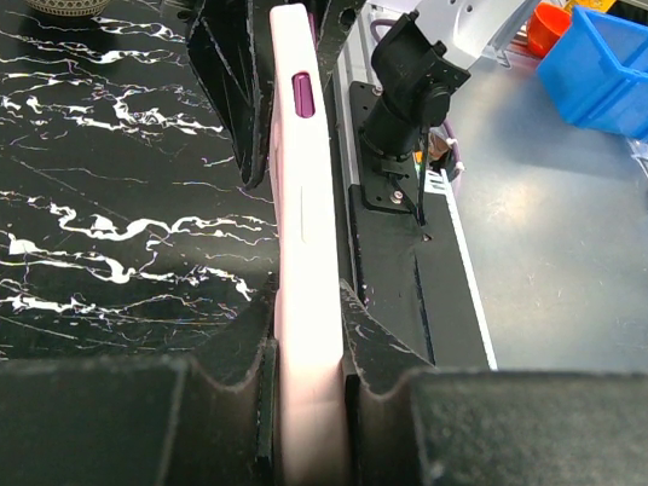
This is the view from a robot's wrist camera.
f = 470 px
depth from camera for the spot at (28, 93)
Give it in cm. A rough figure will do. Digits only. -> 44
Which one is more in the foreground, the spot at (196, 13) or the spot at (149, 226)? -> spot at (196, 13)
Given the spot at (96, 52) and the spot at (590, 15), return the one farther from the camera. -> spot at (590, 15)
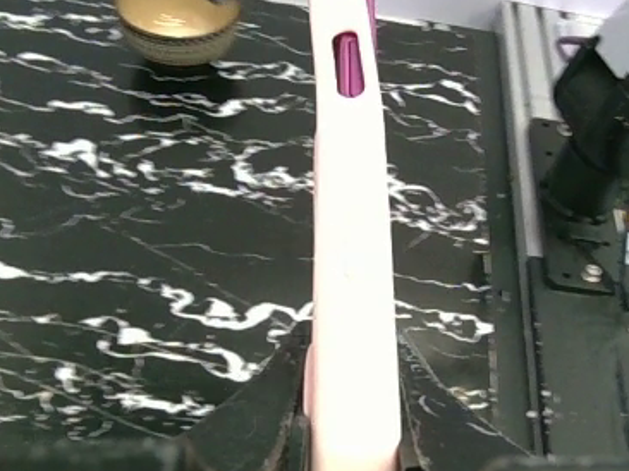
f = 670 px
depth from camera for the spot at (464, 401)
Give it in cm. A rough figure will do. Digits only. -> 45
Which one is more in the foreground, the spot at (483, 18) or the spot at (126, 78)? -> spot at (126, 78)
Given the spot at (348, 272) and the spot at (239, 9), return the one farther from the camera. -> spot at (239, 9)
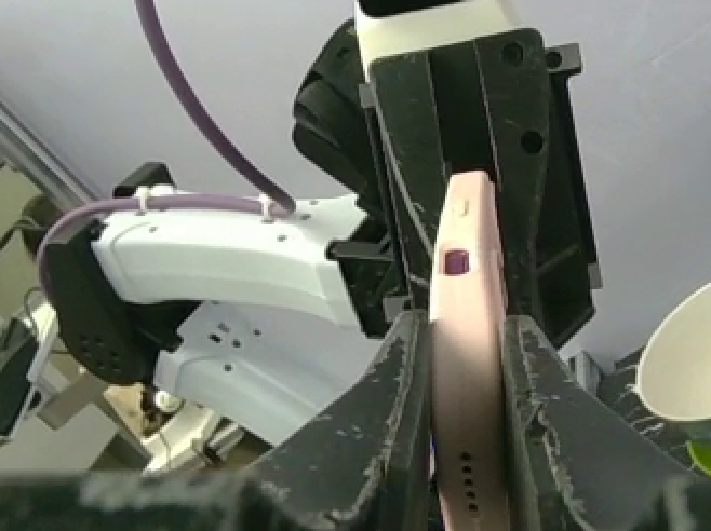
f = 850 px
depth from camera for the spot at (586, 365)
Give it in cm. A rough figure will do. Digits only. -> 85
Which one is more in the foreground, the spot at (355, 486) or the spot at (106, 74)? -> spot at (355, 486)
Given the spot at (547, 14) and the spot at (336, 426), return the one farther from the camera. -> spot at (547, 14)
